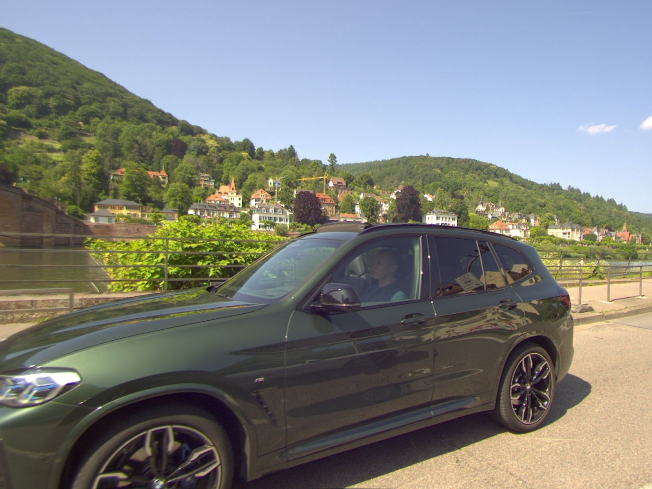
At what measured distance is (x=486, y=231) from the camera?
3.45 metres

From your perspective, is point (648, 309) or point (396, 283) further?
point (648, 309)

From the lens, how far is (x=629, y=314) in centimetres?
853

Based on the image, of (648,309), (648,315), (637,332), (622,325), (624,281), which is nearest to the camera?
(637,332)

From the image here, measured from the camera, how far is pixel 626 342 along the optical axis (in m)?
6.06

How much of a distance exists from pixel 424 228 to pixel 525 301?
1.09 meters

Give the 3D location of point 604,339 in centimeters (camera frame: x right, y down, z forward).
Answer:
(455, 149, 627)

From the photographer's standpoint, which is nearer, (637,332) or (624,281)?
(637,332)

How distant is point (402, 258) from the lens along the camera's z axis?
3268 mm

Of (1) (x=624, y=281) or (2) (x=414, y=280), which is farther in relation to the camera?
(1) (x=624, y=281)

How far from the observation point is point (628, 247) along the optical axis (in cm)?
1685

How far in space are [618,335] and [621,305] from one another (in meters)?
3.62

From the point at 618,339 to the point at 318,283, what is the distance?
20.2ft

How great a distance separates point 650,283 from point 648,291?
260 centimetres

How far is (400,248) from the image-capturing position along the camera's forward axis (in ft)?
10.5

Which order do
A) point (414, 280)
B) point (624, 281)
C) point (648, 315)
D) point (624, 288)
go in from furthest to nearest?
point (624, 281)
point (624, 288)
point (648, 315)
point (414, 280)

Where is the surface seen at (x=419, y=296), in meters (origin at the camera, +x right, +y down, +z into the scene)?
(0.74, 0.39, 3.12)

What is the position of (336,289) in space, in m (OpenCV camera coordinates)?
(0.07, 0.26, 2.43)

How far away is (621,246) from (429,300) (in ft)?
59.6

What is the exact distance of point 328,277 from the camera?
255cm

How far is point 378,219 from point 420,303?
0.75 meters

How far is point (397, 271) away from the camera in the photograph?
10.8 feet

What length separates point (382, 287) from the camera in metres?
3.32
